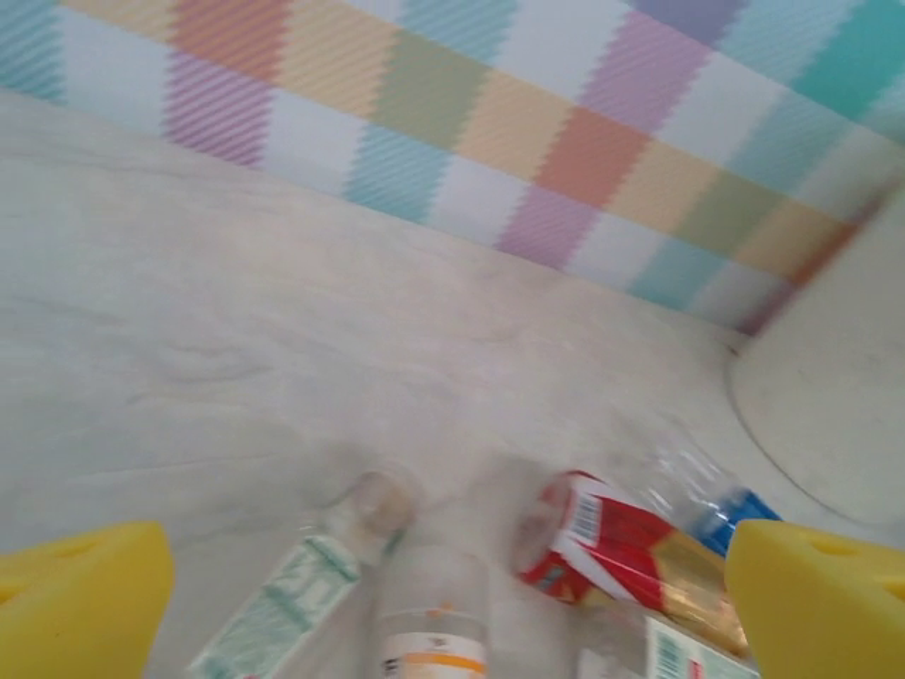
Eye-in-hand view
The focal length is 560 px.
[request] If the gripper and the green-white label at <318, 573> were listed in the camera's left-to-right order, would the green-white label at <318, 573> come first?
A. yes
B. no
[reply] A.
[request] If someone wants the gripper to touch the green-white label at <318, 573>, which way, left or right, should they move it in the camera's view?
A. right
B. left
[reply] B.
